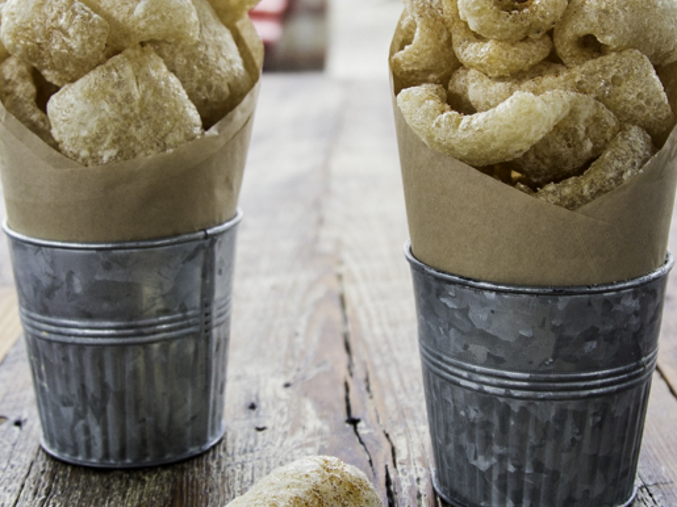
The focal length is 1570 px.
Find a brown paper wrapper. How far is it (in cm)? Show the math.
Location: (534, 226)
Edge pixels: (410, 226), (673, 204)
Apparent span = sqrt((673 - 410)**2 + (226 - 204)**2) = 264 px
Physical span ~ 8.7 cm
Depth = focal length * physical span / apparent span = 1570 * 8.7 / 264 = 51.7 cm
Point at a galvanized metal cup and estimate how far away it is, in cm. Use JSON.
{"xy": [535, 393], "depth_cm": 52.4}
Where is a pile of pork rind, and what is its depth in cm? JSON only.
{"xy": [547, 30], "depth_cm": 51.9}
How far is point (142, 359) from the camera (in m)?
0.566
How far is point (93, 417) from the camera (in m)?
0.568
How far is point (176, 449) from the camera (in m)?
0.574
